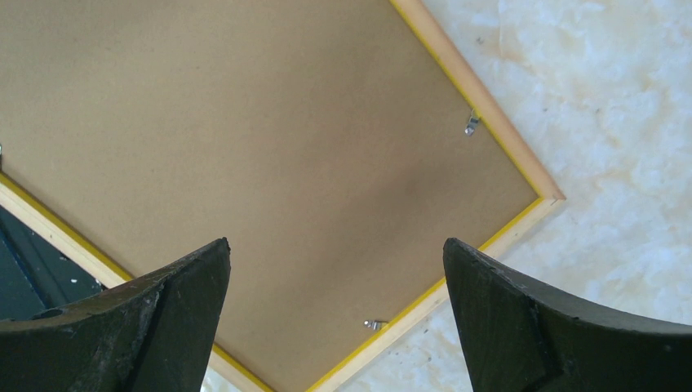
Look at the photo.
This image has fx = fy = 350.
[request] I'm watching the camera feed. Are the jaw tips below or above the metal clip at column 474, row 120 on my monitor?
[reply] below
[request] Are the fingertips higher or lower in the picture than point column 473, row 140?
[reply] lower
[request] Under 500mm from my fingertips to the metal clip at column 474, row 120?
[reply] yes
